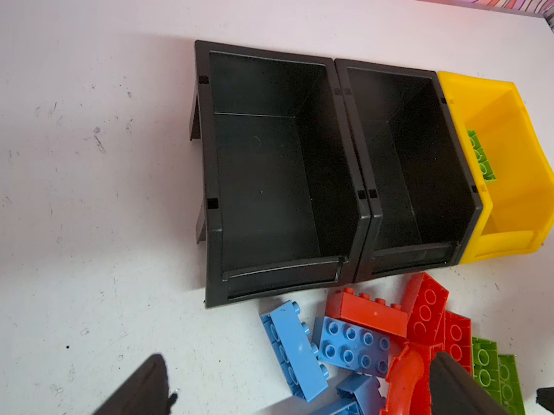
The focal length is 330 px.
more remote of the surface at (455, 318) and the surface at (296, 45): The surface at (296, 45).
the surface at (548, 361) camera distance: 14 inches.
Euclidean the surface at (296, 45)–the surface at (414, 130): 7 inches.
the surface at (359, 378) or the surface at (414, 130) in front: The surface at (359, 378).
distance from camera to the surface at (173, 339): 10 inches.
